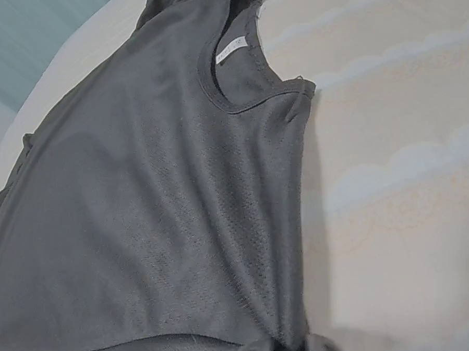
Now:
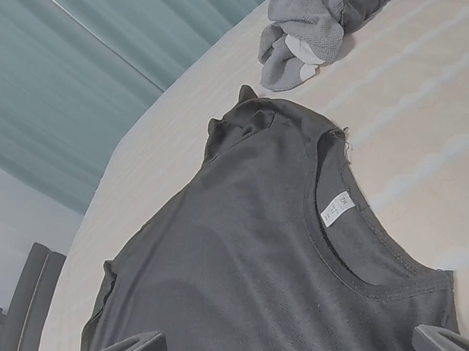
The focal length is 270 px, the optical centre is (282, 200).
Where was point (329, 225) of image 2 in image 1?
[219, 63]
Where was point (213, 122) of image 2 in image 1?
out of view
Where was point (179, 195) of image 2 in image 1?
[104, 63]
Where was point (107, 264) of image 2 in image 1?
[26, 137]
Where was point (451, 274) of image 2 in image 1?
[314, 90]
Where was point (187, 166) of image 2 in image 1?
[121, 40]
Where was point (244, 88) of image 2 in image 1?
out of view
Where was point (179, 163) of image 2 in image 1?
[114, 40]
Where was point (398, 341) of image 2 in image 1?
[244, 145]
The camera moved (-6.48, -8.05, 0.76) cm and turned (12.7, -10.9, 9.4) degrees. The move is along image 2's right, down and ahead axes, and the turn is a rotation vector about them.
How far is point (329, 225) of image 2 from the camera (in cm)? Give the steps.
Same point in image 1: (219, 63)
Lens distortion: too large to triangulate
Depth ≈ 23.0 cm
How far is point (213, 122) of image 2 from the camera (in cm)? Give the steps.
Same point in image 1: out of view, so can't triangulate
Depth ≈ 42.9 cm
